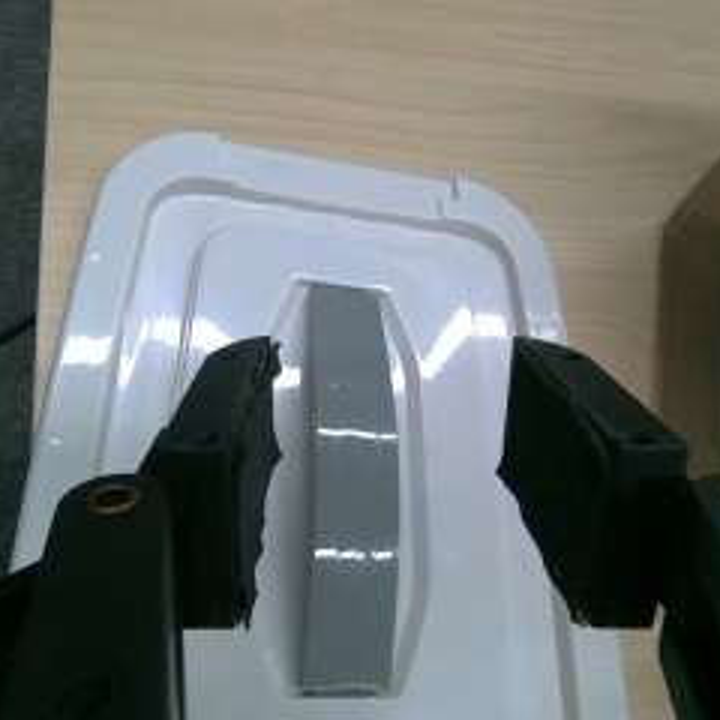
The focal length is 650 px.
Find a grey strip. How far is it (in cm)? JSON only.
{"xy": [349, 637], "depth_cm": 17.4}
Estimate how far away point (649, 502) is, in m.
0.073
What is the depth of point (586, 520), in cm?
7.7
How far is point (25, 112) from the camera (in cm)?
94.4
